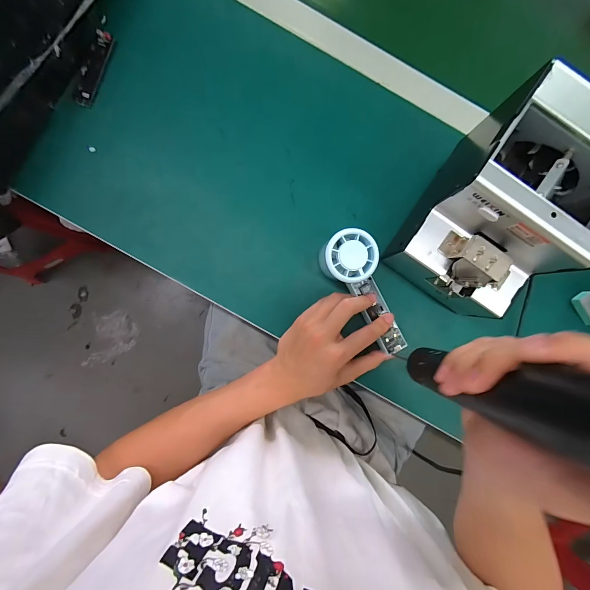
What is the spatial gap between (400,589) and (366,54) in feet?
1.79

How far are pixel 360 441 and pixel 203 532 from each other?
0.32 metres

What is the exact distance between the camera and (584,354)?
0.14 m

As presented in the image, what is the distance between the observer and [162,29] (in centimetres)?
37.1

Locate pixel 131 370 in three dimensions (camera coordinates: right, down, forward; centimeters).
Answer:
(-59.1, 27.4, 110.1)

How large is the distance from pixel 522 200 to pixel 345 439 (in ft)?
1.25

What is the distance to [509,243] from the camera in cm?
30.8

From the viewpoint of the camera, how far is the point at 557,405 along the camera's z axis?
0.14m

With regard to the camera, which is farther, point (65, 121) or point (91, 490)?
point (65, 121)

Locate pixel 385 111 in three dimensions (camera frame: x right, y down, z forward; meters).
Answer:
(0.116, -0.235, 0.390)

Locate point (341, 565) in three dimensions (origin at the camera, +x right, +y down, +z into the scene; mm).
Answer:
(32, 189, 213)

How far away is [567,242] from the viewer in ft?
0.81

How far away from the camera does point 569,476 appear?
0.465ft

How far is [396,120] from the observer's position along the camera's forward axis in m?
0.39

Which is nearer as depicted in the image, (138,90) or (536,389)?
(536,389)

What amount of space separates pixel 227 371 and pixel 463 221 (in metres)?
0.42

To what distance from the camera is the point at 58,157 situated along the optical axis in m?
0.37

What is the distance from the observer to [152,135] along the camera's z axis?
37.3 centimetres

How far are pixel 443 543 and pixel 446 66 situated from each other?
79.1cm

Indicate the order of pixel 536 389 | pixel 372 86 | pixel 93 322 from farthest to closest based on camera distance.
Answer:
1. pixel 93 322
2. pixel 372 86
3. pixel 536 389

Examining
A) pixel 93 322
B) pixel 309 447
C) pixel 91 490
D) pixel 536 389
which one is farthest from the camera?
pixel 93 322

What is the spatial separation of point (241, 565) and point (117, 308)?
103.2cm
